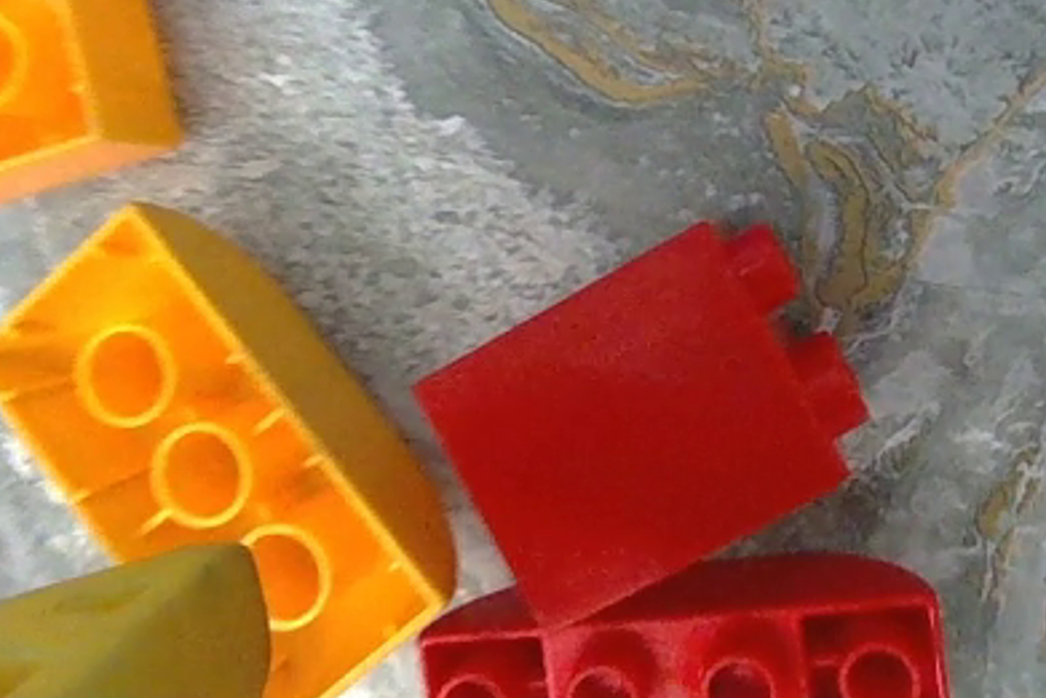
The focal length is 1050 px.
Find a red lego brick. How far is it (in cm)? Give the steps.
Pixel: (640, 426)
Endpoints: (581, 291), (721, 546)
Size in pixels = √((721 - 581)² + (546 - 291)²) = 291 px
Actual size ≈ 3.1 cm
Distance from the camera = focal length × actual size / size in pixels = 1050 × 3.1 / 291 = 11.2 cm
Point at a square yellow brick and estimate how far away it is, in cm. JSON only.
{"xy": [6, 44], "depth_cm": 13.9}
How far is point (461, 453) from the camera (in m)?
0.115
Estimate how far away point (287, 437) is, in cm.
13.1
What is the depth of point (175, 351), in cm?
13.1
